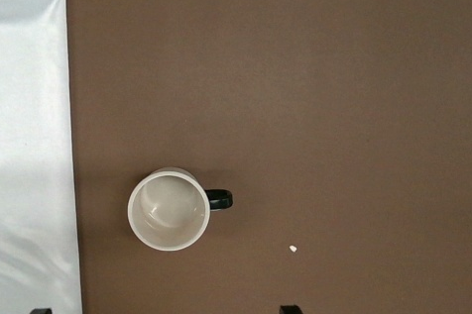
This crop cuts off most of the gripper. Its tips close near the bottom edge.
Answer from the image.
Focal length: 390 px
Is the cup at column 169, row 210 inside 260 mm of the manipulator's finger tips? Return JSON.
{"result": false}
